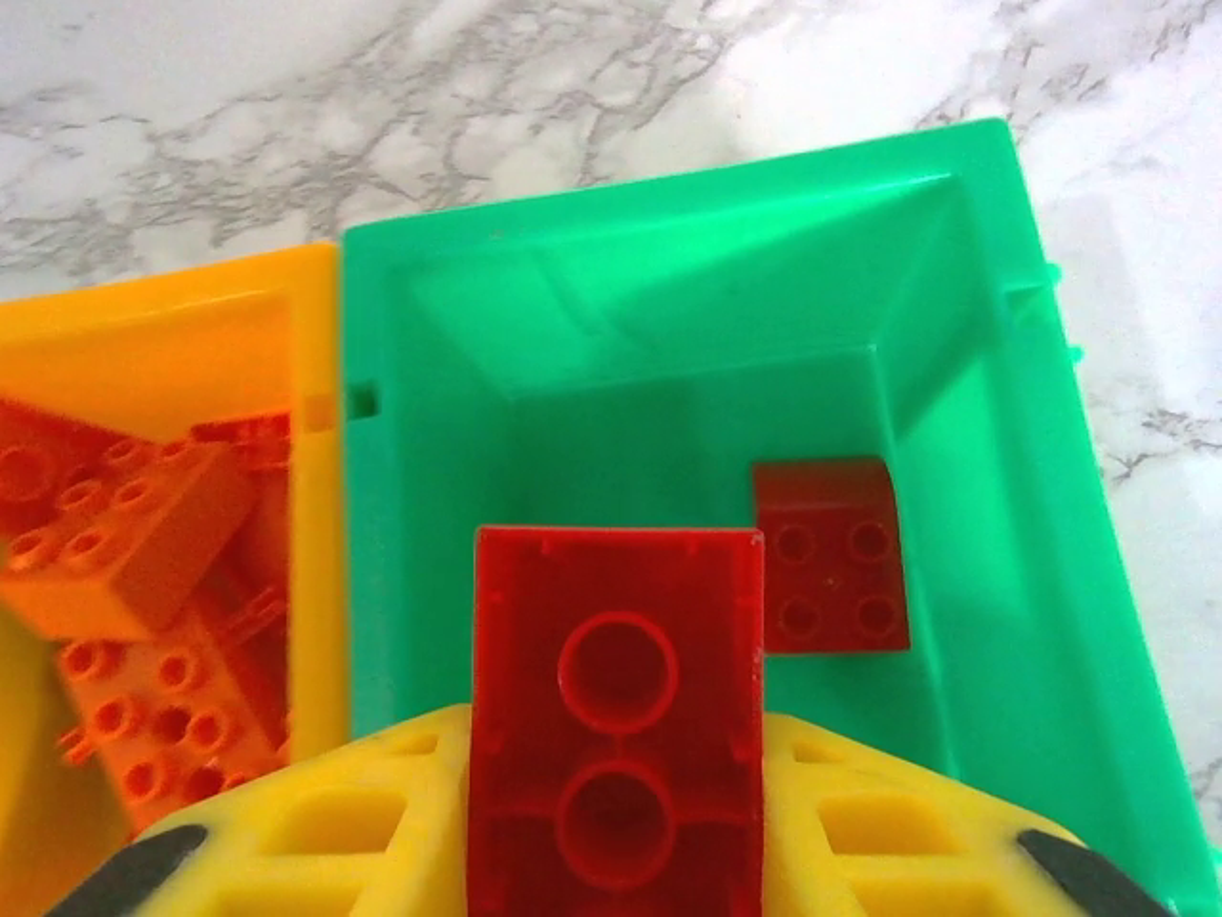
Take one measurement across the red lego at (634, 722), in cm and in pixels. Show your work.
Physical span ≈ 2.7 cm
Opposite edges: (474, 722), (760, 722)
Apparent span = 760 - 474 = 286 px
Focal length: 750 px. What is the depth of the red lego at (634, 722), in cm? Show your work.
Depth = focal length · physical span / apparent span = 750 · 2.7 / 286 = 7.1 cm
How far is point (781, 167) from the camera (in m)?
0.129
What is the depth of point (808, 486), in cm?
17.8
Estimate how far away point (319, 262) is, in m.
0.141
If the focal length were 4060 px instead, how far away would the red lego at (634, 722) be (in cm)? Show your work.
Depth = focal length · physical span / apparent span = 4060 · 2.7 / 286 = 38.3 cm
